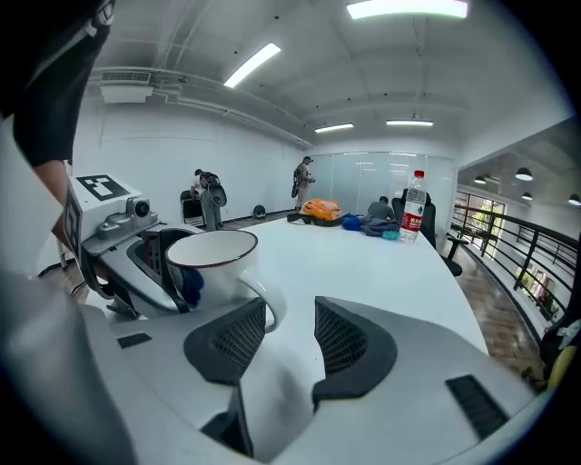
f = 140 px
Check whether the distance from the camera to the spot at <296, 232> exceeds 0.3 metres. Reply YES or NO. YES
